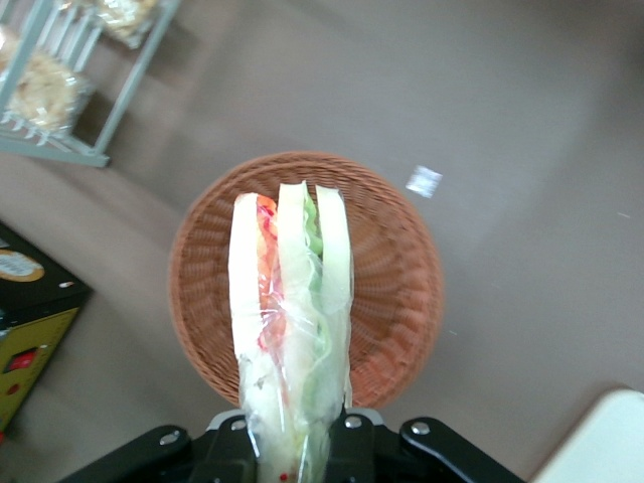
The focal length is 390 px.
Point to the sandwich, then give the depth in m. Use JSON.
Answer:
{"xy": [291, 321], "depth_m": 0.126}

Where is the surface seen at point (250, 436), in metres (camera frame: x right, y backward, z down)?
(-0.021, -0.109, 0.053)

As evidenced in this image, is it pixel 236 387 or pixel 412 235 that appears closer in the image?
pixel 412 235

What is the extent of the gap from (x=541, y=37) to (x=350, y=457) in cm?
48.2

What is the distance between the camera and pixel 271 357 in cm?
12.1

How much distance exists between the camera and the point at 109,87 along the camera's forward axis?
47.7 centimetres

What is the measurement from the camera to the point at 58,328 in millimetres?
485

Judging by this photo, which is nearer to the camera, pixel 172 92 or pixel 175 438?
pixel 175 438

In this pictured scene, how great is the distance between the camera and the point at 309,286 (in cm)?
13.4

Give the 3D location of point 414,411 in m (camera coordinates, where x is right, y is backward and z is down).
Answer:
(0.106, -0.464, 0.195)

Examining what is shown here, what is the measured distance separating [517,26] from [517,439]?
1.520 ft

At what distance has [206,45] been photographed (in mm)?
461

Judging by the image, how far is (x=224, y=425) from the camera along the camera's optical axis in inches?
4.50

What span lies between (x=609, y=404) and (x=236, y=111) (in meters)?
0.54

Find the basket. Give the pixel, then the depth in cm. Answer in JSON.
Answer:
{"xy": [392, 292], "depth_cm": 44.1}

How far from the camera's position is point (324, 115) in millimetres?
451

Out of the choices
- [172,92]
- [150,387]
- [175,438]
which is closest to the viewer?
[175,438]

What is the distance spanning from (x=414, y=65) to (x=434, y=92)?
0.04 meters

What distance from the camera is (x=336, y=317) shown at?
0.432 feet
